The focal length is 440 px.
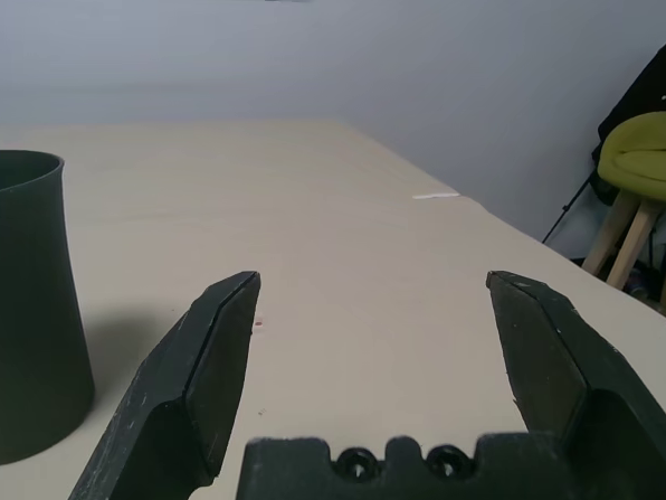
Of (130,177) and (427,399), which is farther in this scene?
(130,177)

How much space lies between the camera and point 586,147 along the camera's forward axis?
175.9 cm

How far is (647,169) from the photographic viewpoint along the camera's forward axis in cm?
114.7

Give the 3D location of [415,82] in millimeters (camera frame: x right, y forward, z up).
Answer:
(279, 1491, 568)

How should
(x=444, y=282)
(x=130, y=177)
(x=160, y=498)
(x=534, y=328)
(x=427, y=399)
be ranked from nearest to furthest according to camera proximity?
(x=160, y=498) < (x=534, y=328) < (x=427, y=399) < (x=444, y=282) < (x=130, y=177)

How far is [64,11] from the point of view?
118.6 cm

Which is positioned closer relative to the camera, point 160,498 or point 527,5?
point 160,498

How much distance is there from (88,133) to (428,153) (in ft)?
3.75

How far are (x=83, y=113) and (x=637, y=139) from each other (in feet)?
5.24

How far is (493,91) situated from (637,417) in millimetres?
1691

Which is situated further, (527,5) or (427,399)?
(527,5)

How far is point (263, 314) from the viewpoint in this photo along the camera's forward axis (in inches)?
11.39

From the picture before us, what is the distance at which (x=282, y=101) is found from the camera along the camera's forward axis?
1.42m

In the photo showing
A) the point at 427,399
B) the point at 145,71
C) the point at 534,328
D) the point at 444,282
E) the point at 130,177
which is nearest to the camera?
the point at 534,328

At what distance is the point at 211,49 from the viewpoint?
4.282 feet

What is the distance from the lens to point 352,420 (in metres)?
0.21

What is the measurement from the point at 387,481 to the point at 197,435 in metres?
0.04

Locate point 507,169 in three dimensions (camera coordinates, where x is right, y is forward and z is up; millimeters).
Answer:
(686, 1726, 315)

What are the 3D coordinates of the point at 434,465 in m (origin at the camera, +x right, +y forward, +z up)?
(0.014, 0.061, -0.030)

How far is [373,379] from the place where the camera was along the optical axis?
237mm

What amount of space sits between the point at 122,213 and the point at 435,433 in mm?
381

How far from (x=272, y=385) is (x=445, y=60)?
149.6 centimetres

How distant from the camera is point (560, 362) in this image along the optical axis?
0.09m
